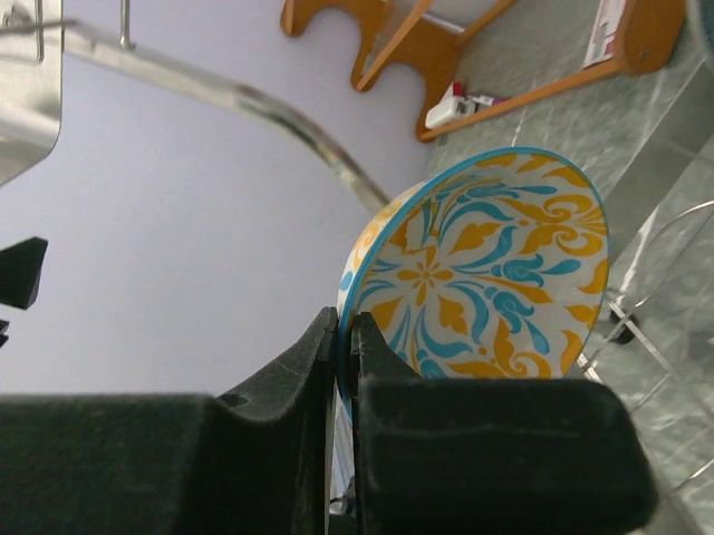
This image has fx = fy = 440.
From the viewpoint of this photo, pixel (367,93) is 0.757 m away.
Pixel (270,191) appears at a camera distance of 0.762 m.
The camera is separated from pixel (644,81) by 0.331 m.
The camera sees pixel (659,206) at a depth of 0.289 m.
Between pixel (589,419) and pixel (575,48), the one that lies farther from the camera is pixel (575,48).
The camera is separated from pixel (279,84) by 0.730 m.
